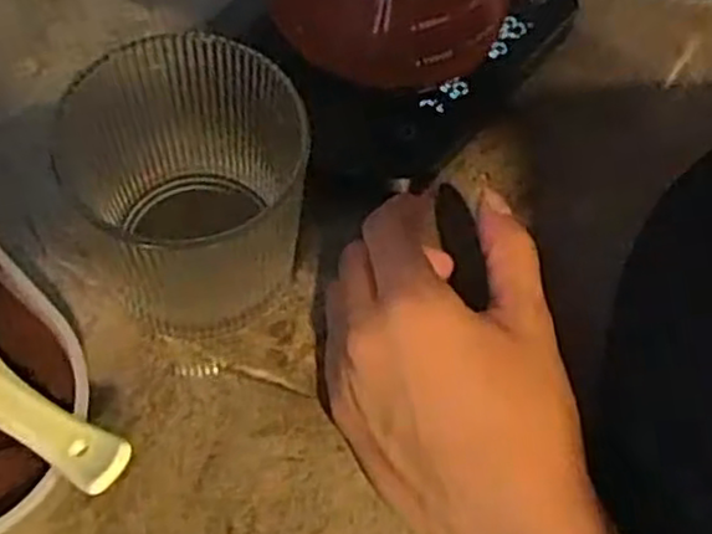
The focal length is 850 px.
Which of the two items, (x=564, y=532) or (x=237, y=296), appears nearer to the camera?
(x=564, y=532)

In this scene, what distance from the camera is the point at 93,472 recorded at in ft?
0.827

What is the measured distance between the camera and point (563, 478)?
0.929 ft

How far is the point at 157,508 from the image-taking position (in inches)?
12.29

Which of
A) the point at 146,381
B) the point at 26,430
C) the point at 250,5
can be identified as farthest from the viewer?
the point at 250,5

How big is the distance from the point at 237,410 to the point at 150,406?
0.034 m

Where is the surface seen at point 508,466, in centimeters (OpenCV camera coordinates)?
(5.1, 6.6, 28.6)

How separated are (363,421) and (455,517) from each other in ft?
0.148

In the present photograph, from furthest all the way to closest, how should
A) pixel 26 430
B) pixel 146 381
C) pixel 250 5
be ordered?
pixel 250 5 → pixel 146 381 → pixel 26 430

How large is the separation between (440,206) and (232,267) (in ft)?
0.315

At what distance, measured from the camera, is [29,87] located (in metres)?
0.386

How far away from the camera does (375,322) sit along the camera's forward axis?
11.64 inches

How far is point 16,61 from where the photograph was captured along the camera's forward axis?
39.2cm

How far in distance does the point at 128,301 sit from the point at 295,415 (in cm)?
8.3

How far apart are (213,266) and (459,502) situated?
14.0cm

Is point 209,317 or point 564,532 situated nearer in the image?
point 564,532

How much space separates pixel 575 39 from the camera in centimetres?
42.7

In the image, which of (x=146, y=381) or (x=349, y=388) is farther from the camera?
(x=146, y=381)

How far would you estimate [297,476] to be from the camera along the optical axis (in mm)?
322

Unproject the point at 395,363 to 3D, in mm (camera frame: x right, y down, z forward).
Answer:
(14, 33, 292)

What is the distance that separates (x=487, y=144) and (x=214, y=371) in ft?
0.539

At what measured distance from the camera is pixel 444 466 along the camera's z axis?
291 millimetres

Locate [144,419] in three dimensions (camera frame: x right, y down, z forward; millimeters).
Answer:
(-82, 59, 326)
